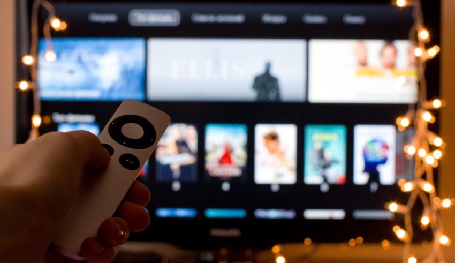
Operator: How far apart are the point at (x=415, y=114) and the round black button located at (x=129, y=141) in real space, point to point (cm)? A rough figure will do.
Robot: Somewhere around 21 centimeters.
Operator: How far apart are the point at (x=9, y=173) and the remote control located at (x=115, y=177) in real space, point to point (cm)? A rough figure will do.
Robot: Somewhere around 6 centimeters.
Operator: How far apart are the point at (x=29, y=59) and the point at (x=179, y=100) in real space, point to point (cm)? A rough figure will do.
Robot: Somewhere around 11 centimeters.
